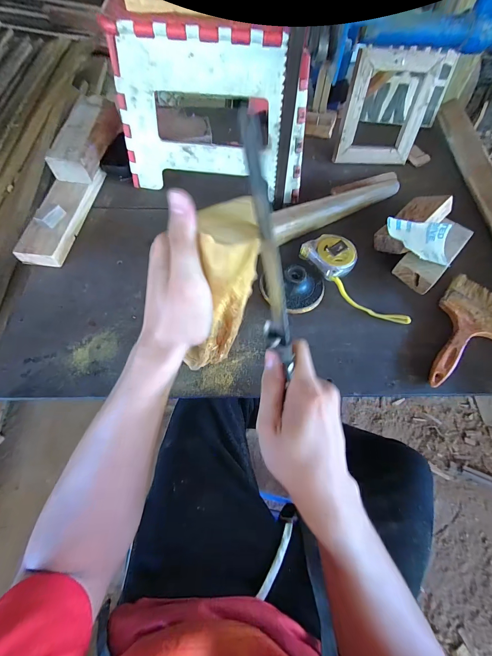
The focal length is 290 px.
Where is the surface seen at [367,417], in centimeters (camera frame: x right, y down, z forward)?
(45.4, 33.4, 107.8)

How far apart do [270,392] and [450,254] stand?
0.377 m

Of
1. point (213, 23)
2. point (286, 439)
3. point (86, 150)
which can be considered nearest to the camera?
point (286, 439)

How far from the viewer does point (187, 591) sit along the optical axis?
15.58 inches

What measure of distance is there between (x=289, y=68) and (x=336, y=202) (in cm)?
19.4

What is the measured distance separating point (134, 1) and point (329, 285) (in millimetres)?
418

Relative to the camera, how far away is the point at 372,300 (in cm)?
42.1

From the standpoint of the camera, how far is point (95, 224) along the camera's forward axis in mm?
473

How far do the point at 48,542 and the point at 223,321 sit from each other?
24.3 centimetres

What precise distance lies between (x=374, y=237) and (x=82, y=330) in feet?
1.470

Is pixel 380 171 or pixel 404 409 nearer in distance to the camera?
pixel 380 171

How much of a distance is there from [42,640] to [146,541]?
0.269 metres

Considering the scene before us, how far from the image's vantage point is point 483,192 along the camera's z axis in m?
0.510

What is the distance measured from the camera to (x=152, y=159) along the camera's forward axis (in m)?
0.464

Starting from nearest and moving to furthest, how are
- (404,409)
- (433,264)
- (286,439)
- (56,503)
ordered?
(286,439), (56,503), (433,264), (404,409)

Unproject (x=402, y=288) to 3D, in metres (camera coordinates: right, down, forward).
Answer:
(0.235, -0.060, 0.433)

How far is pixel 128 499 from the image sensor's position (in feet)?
0.860

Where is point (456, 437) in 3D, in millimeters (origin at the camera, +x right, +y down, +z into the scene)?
(764, 398, 1046)

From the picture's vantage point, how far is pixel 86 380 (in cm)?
35.6

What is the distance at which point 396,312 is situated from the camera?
1.336 ft

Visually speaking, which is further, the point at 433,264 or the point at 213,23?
the point at 433,264

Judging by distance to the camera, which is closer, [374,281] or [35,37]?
[374,281]

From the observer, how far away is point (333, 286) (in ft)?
1.379
